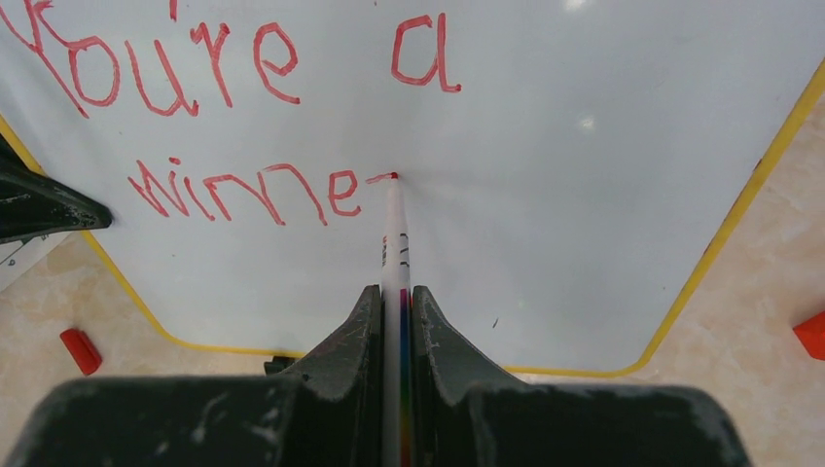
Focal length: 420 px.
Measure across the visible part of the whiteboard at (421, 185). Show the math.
True size ≈ 33.0 cm
Edges: (68, 185), (744, 185)
Size in pixels = 744 − 68 = 676 px
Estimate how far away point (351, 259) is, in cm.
23.8
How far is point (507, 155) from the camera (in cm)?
18.2
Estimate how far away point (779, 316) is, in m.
0.313
